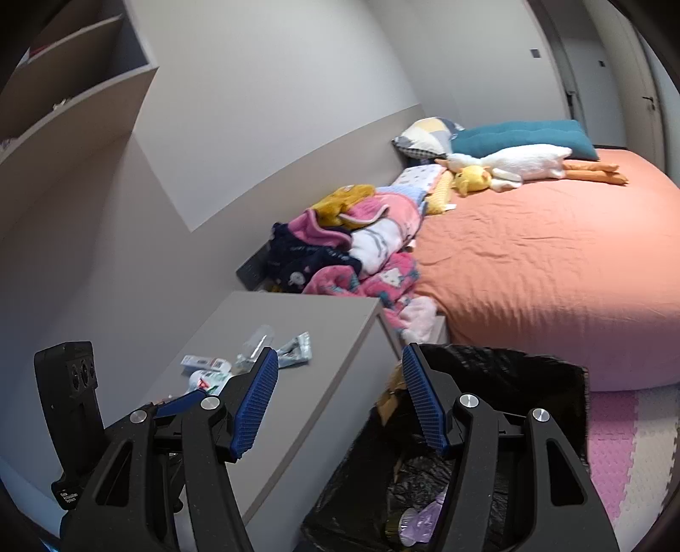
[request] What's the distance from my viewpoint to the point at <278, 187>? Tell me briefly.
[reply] 33.6 in, roughly.
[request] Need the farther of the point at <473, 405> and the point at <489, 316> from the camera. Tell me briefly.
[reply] The point at <489, 316> lies farther out.
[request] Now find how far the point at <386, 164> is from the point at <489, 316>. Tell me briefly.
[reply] roughly 45.9 in
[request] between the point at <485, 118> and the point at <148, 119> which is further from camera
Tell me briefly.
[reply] Farther: the point at <485, 118>
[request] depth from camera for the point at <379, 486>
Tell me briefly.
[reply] 14.0 in, roughly.
